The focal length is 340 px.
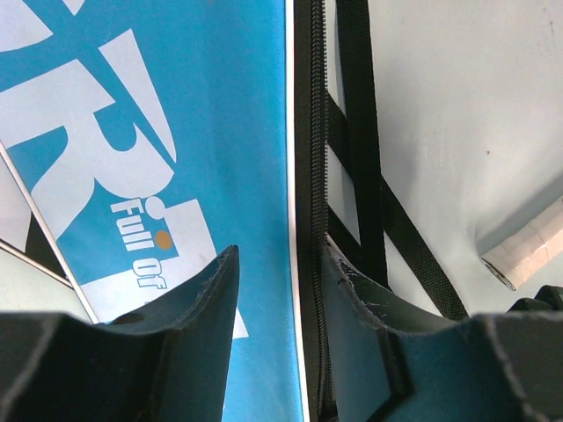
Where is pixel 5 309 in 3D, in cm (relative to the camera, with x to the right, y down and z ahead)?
(-19.9, 6.8, 24.3)

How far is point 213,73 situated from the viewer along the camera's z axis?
0.520ft

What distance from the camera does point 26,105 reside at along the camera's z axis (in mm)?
174

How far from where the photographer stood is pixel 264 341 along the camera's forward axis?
200 mm

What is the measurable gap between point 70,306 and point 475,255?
0.294 metres

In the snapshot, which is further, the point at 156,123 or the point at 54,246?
the point at 54,246

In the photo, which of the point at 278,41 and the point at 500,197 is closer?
the point at 278,41

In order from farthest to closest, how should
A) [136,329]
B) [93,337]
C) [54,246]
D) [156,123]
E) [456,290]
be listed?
[456,290] > [54,246] > [156,123] > [136,329] > [93,337]

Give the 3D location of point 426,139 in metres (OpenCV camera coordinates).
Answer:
(0.095, -0.050, 0.229)

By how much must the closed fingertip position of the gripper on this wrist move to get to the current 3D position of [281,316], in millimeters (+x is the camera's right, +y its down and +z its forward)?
(0, 39, 42)

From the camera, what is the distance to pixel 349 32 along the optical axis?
0.691 ft

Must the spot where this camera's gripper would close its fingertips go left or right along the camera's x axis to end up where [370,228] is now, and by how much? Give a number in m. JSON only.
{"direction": "right", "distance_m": 0.062}

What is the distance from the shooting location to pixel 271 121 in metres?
0.160

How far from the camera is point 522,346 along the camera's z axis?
0.033m

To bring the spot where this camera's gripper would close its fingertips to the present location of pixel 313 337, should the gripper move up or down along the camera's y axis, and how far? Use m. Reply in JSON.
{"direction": "down", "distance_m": 0.047}

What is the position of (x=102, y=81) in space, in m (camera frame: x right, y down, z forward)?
(-0.091, -0.066, 0.170)

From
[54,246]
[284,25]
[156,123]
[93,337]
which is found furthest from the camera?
[54,246]

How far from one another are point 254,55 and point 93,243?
0.444 feet

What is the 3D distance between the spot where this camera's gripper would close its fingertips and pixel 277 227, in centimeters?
2.8

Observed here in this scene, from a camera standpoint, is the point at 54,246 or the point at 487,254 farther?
the point at 487,254

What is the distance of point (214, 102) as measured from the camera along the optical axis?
0.162 metres

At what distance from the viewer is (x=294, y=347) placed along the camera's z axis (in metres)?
0.196

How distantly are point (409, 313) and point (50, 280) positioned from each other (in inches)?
9.83

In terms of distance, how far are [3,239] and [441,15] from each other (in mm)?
317

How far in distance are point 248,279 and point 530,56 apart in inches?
8.96

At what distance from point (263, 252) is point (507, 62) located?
0.199 meters

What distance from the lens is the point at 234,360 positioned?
205 millimetres
